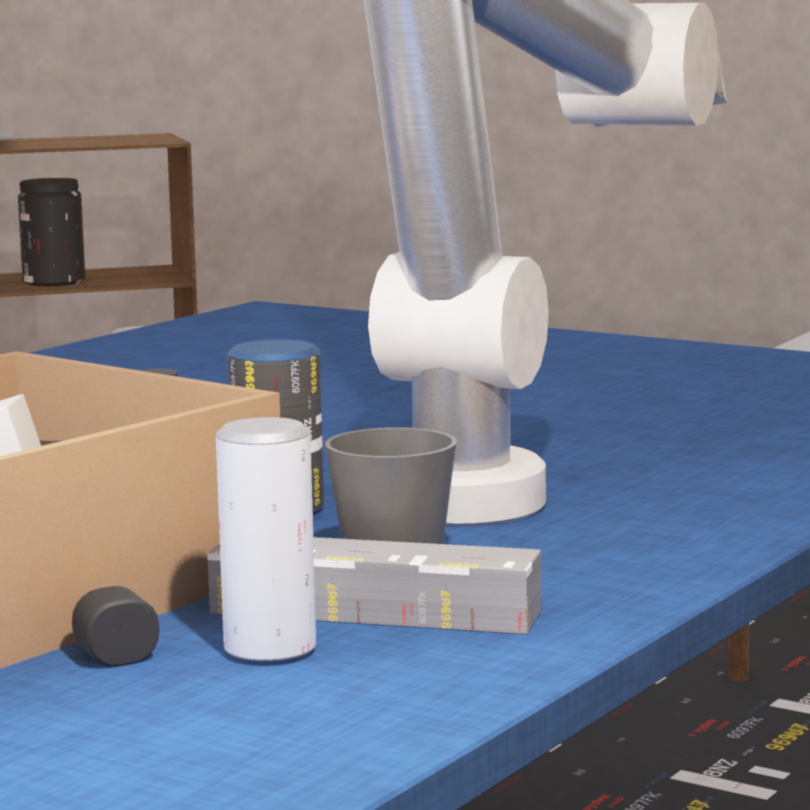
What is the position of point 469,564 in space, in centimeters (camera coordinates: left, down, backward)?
(-3.8, 9.4, -121.5)

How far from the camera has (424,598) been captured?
48.08 inches

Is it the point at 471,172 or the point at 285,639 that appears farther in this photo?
the point at 471,172

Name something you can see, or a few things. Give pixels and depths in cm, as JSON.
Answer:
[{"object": "can", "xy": [266, 539], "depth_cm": 114.6}, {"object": "cup", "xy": [392, 483], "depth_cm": 127.4}]

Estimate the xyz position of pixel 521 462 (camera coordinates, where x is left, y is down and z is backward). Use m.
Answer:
(-0.084, 0.041, -1.485)

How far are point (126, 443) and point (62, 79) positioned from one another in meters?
3.09

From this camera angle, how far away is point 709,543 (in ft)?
4.58

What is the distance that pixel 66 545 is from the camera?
1196 millimetres

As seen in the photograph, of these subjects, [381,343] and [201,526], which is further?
[381,343]

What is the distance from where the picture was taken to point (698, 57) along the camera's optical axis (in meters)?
1.55

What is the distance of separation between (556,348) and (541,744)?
3.451 ft

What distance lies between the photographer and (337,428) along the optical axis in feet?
5.79

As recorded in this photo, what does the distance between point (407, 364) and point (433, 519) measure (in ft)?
0.63

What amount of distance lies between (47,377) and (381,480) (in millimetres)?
307

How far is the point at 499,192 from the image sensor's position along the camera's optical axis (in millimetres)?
4470

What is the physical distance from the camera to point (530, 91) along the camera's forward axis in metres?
4.44

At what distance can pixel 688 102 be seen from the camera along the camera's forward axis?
1.54 m

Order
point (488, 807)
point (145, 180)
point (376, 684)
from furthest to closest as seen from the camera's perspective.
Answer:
point (145, 180), point (488, 807), point (376, 684)
